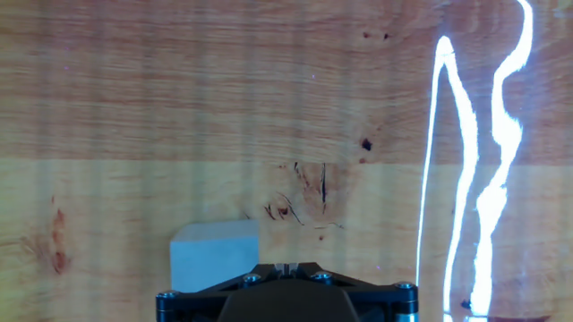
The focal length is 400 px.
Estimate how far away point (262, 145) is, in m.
0.34
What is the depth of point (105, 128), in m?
0.33
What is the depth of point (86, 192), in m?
0.33
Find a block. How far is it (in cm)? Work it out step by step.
Location: (213, 247)
Edge pixels: (170, 259), (258, 253)
Size in the image = √((258 - 170)² + (259 - 253)²) = 88 px
Physical size ≈ 5.9 cm
Depth = focal length × physical size / size in the image = 400 × 5.9 / 88 = 26.8 cm
